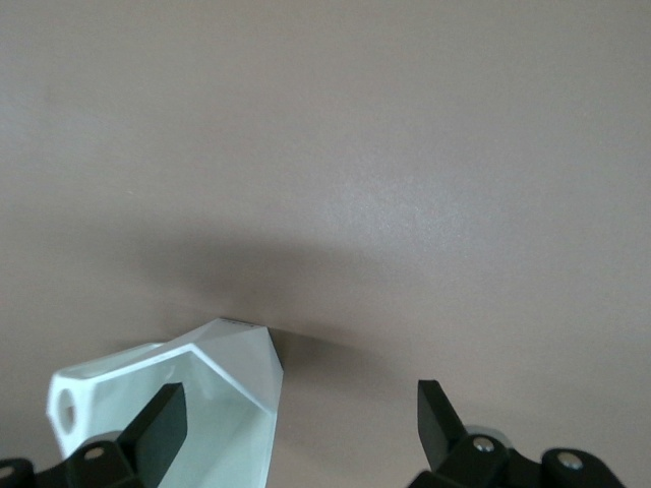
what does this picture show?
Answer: a white, angular hollow object with a round hole in one side sits by black gripper fingers against a plain greyish-beige surface.
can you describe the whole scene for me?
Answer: most of the view is a plain greyish-beige surface with a soft sheen on it. at the lower left there's a white, hollow, angular piece with a round hole, casting a shadow behind it. two black gripper fingers with metal screws or pins reach in from the bottom, and the left one overlaps the white piece.
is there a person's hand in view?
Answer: no, no hand in view
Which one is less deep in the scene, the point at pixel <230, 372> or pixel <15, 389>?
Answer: The point at pixel <230, 372>.
